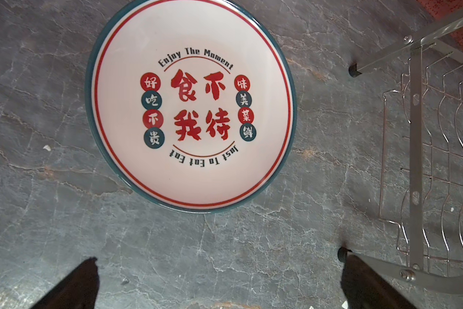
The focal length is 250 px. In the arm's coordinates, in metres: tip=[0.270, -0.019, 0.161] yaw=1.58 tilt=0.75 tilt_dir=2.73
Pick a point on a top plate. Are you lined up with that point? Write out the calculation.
Top plate: at (190, 88)
Spot straight below the gripper: (164, 218)
Offset right in the image ≈ 0.018 m
Offset up in the image ≈ 0.117 m
Image right, in the arm's axes = (cos(yaw), sin(yaw)) = (cos(1.58), sin(1.58)) = (-0.009, 1.000)
Image up, in the arm's axes = (-sin(yaw), cos(yaw)) = (-1.000, -0.009)
Move = offset right × image right + offset up × image up = 0.018 × (-0.009, 1.000) + 0.117 × (-1.000, -0.009) = (-0.117, 0.017) m
Goal = tip + move = (0.270, -0.019) + (-0.117, 0.017) = (0.153, -0.002) m
Distance to move = √((-0.117)² + 0.017²) = 0.118 m
Lined up (within 0.02 m)? 0.118 ≥ 0.02, so no
